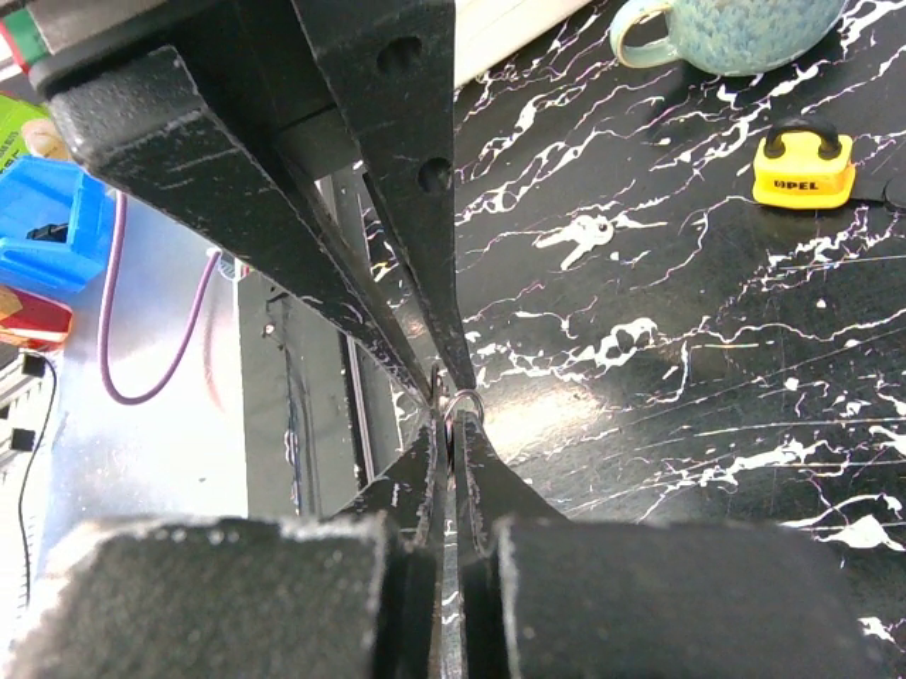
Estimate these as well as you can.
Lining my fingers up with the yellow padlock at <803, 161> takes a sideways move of 18.9 cm right.
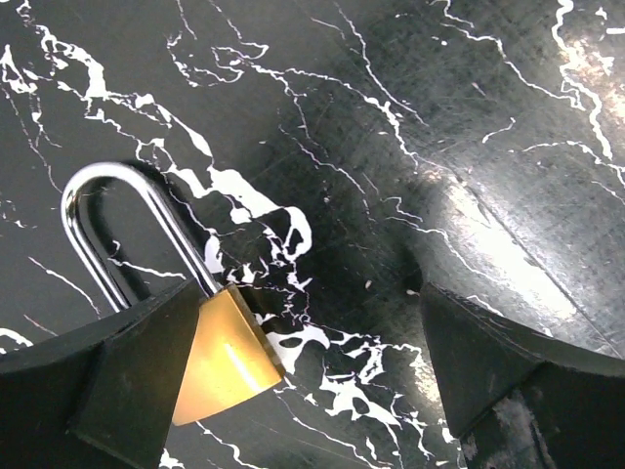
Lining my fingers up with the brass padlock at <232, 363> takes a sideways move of 3.1 cm left.
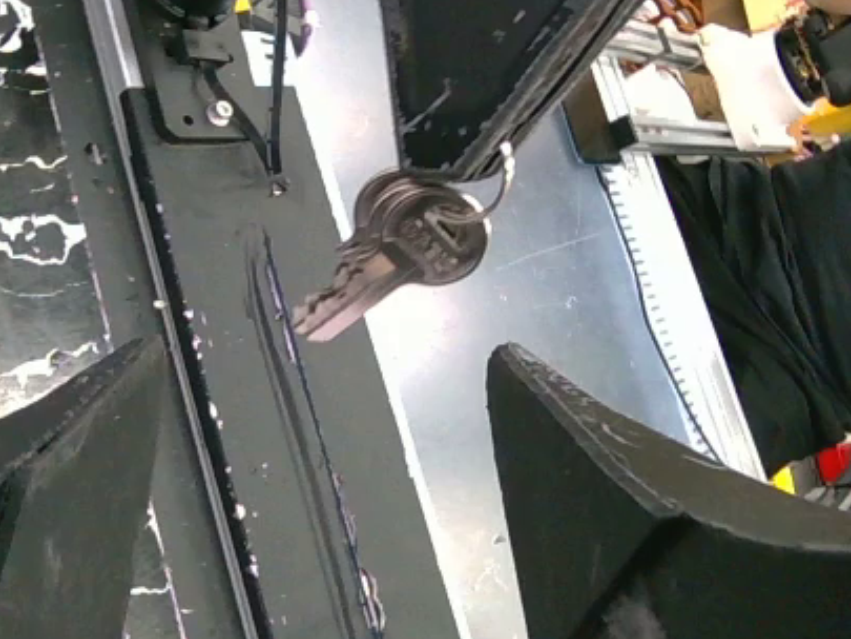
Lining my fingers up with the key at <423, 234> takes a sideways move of 1.7 cm right.
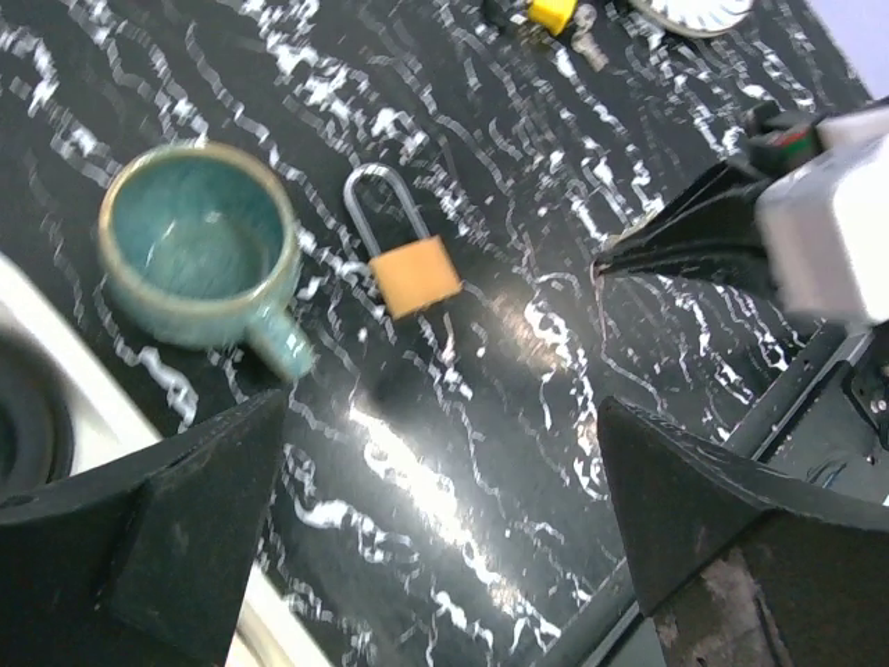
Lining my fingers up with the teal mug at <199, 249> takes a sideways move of 15.9 cm left.
